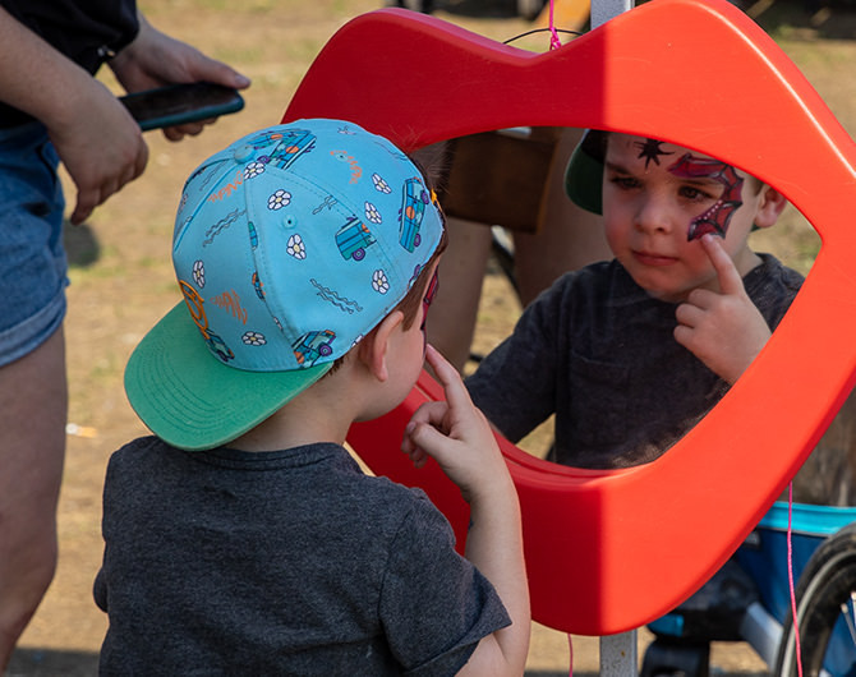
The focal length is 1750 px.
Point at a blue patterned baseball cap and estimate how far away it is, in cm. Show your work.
Pixel: (279, 275)
Endpoints: (153, 431), (383, 139)
Apparent size = √((383 − 153)² + (431 − 139)²) = 372 px
Actual size ≈ 25.0 cm
Depth = focal length × actual size ÷ apparent size = 1750 × 25.0 ÷ 372 = 117.6 cm
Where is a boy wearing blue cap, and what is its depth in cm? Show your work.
Pixel: (279, 427)
Endpoints: (290, 124), (313, 672)
Apparent size = √((313 − 290)² + (672 − 124)²) = 548 px
Actual size ≈ 37.3 cm
Depth = focal length × actual size ÷ apparent size = 1750 × 37.3 ÷ 548 = 119.1 cm
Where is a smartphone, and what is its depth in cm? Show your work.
Pixel: (182, 104)
Endpoints: (128, 109), (243, 98)
Apparent size = √((243 − 128)² + (109 − 98)²) = 116 px
Actual size ≈ 10.8 cm
Depth = focal length × actual size ÷ apparent size = 1750 × 10.8 ÷ 116 = 162.9 cm
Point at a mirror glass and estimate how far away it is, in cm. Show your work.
Pixel: (620, 293)
Endpoints: (451, 243), (777, 323)
Apparent size = √((777 − 451)² + (323 − 243)²) = 336 px
Actual size ≈ 25.7 cm
Depth = focal length × actual size ÷ apparent size = 1750 × 25.7 ÷ 336 = 133.9 cm
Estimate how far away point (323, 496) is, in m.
1.187
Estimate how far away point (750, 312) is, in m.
1.250
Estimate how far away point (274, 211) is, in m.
1.159
